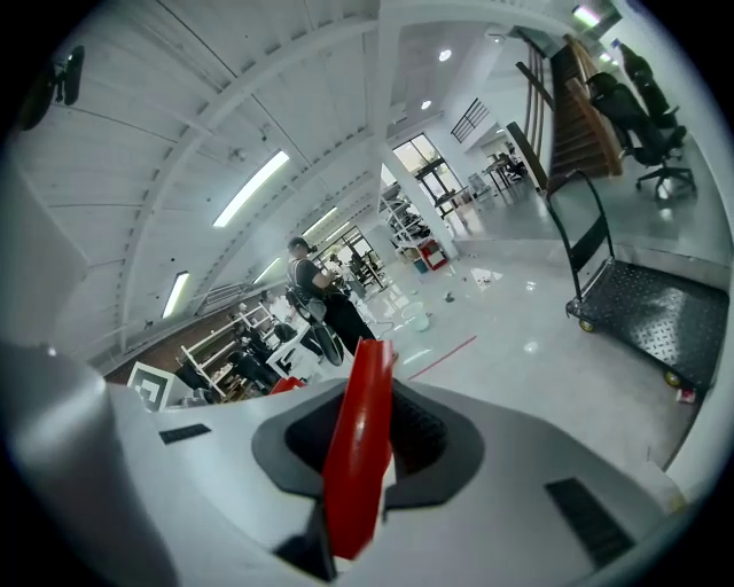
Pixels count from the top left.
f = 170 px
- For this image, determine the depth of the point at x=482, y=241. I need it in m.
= 2.2
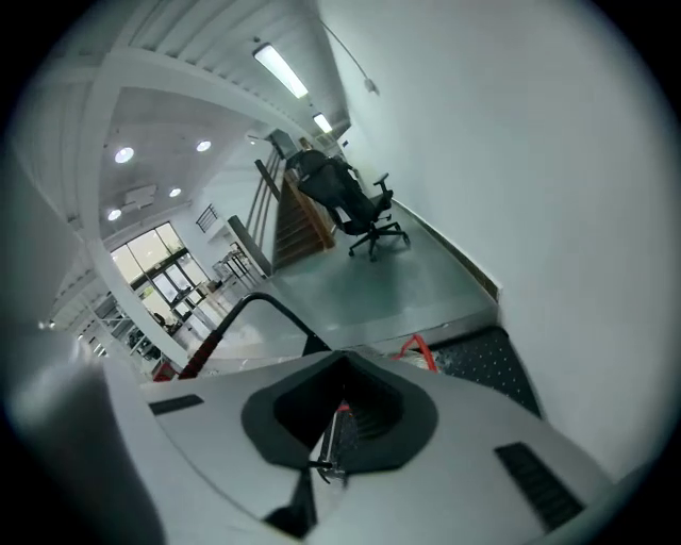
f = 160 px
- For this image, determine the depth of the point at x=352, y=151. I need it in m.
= 3.4
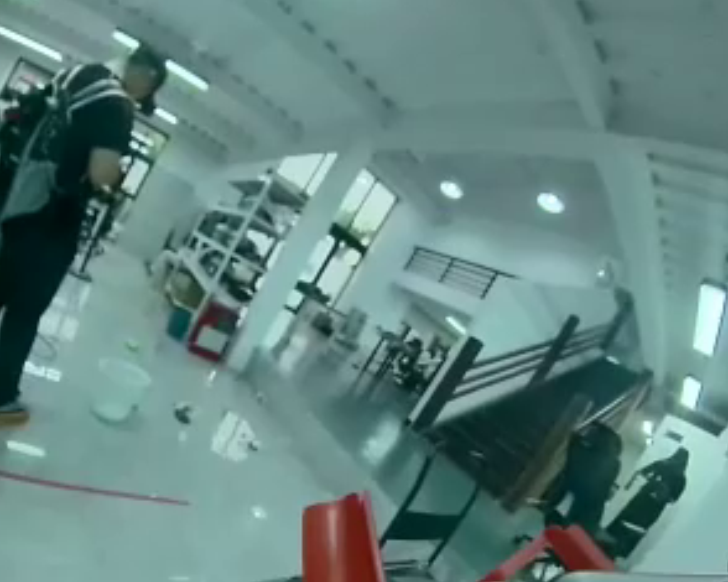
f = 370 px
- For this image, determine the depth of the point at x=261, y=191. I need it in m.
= 3.7
